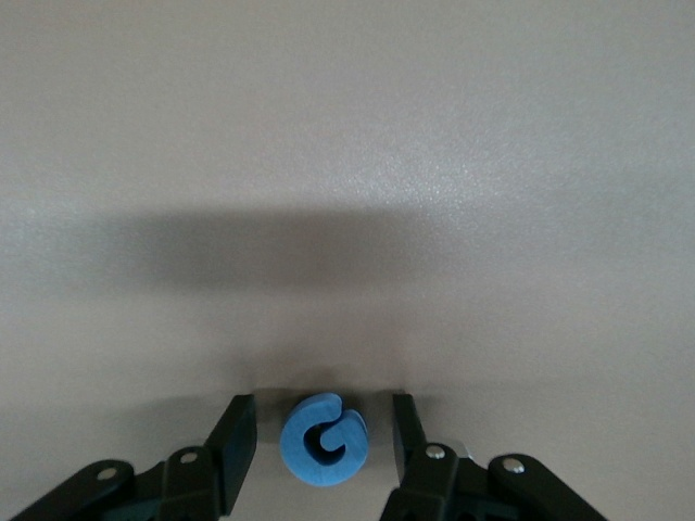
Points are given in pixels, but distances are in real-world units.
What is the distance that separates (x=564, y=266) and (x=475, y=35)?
87 mm

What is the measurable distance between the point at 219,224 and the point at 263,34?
0.067 metres

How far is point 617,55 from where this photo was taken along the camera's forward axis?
5.63 inches

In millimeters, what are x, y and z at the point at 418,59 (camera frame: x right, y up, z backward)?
(24, 70, -144)

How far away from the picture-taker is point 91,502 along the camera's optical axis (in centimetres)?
9.5

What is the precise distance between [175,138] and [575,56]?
0.142m

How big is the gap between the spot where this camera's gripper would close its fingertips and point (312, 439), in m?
0.011

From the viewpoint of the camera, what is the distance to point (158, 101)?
0.480ft

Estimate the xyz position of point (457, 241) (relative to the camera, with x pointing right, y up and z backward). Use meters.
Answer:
(0.038, 0.007, -0.150)

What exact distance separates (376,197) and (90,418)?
0.446ft

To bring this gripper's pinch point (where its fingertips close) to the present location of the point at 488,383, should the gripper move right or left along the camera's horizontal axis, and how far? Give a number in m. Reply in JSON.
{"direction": "right", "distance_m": 0.062}

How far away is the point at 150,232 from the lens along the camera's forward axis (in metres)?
0.151

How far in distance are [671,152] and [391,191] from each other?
3.91 inches

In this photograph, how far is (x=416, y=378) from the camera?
0.510ft

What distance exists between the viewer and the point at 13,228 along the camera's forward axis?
151 mm

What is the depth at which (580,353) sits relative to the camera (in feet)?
0.504

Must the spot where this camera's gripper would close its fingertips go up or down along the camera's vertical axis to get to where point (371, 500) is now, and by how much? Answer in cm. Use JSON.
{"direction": "down", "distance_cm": 3.2}

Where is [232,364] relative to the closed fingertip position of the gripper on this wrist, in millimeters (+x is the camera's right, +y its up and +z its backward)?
(-33, 22, 8)

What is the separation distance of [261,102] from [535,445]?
0.161 m

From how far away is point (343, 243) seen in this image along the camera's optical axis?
151mm

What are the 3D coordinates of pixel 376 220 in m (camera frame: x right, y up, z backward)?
(0.009, 0.015, -0.150)

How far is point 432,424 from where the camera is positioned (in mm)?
157
